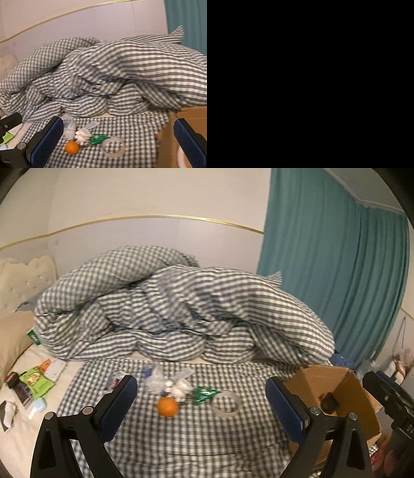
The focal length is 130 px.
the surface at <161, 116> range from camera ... 492 millimetres
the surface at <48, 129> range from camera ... 91 millimetres
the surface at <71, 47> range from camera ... 663 millimetres
